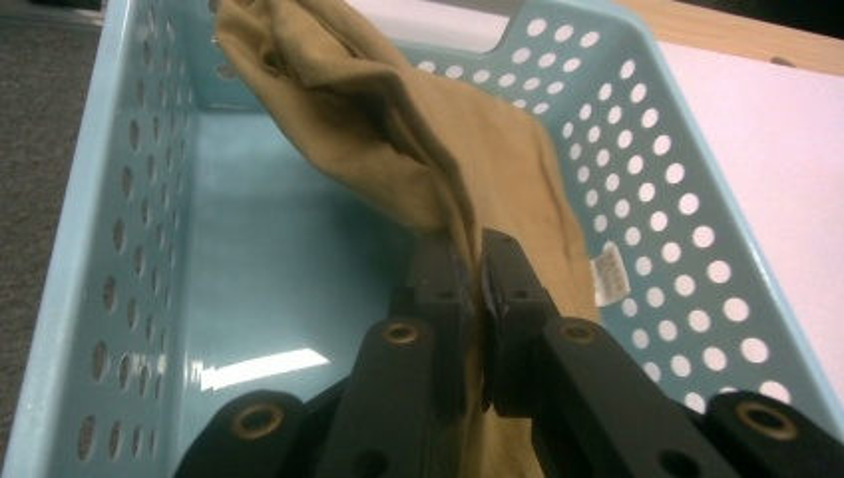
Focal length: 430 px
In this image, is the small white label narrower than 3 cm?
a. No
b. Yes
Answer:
b.
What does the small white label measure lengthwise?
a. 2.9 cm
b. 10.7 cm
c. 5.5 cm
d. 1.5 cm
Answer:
a.
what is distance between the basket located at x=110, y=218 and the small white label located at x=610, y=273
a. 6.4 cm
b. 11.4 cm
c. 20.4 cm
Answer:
c.
